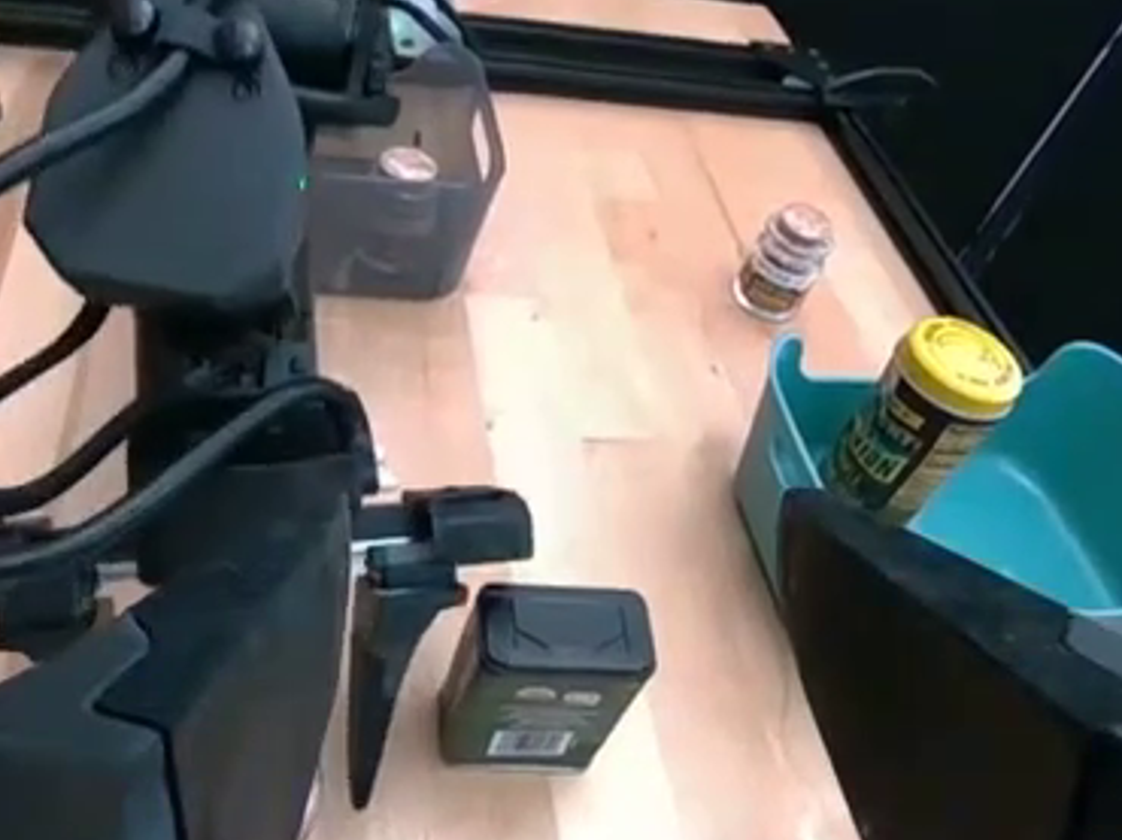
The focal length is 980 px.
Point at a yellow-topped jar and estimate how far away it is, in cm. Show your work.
Pixel: (950, 383)
Endpoints: (877, 388), (970, 450)
Apparent size = √((970 − 877)² + (450 − 388)²) = 112 px
Actual size ≈ 4.4 cm
Distance = focal length × actual size ÷ apparent size = 980 × 4.4 ÷ 112 = 38.5 cm
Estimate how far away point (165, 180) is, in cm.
21.7
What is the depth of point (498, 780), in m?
0.357
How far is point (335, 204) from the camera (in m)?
0.474
